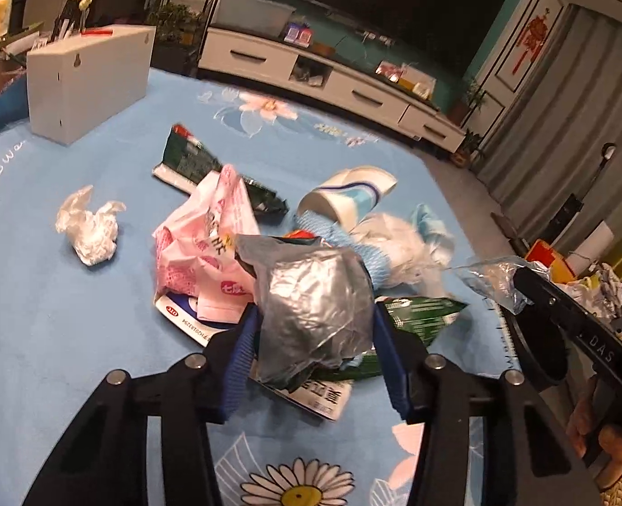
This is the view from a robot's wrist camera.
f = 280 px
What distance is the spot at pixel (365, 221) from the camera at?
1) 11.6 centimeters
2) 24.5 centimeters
2
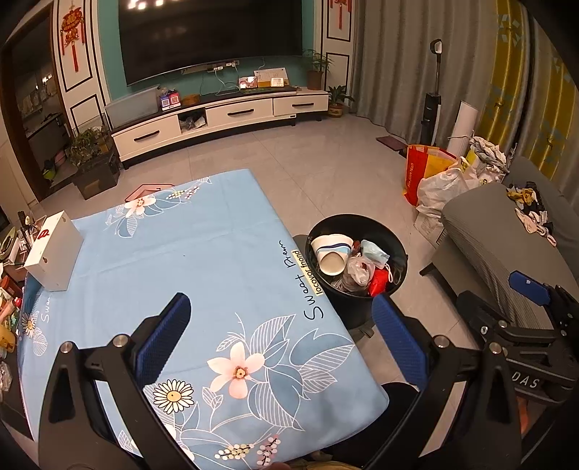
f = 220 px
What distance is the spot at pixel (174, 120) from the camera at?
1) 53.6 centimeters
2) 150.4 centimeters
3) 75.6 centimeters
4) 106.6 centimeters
2
